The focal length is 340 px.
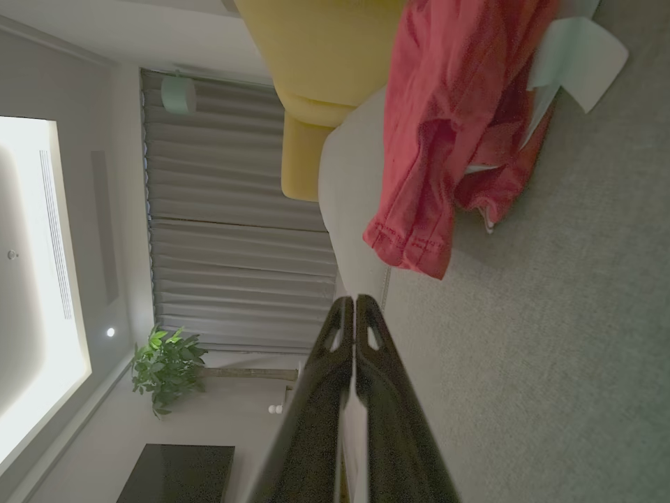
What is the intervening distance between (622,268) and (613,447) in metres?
0.067

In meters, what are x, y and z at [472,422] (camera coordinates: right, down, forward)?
(0.082, 0.102, 0.194)

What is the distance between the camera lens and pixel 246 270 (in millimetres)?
3889

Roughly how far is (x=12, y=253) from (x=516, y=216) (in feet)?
10.224

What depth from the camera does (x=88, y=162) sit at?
308.5cm

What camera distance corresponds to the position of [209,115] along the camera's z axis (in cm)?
347.0

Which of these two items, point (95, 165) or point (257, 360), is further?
point (257, 360)

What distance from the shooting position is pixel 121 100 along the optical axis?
3303mm

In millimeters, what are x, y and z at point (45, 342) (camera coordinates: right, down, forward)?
(-2236, 703, 2644)

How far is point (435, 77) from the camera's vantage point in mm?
157

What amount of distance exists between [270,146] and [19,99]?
6.199ft

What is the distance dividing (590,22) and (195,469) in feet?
10.413

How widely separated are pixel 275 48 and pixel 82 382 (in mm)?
3505

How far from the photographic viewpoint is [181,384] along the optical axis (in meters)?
3.260

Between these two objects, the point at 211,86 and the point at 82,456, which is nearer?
the point at 82,456

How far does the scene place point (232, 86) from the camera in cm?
342.0

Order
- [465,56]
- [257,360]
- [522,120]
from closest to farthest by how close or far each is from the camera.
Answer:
1. [465,56]
2. [522,120]
3. [257,360]

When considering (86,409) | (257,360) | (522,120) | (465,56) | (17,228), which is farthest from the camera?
(257,360)

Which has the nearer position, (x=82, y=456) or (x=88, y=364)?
(x=82, y=456)

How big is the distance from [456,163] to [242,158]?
143.97 inches

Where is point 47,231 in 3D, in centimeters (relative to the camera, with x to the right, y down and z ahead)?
(-216.0, -14.8, 264.7)

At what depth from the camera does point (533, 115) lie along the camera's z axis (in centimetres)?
16.7

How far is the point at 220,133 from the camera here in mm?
3510
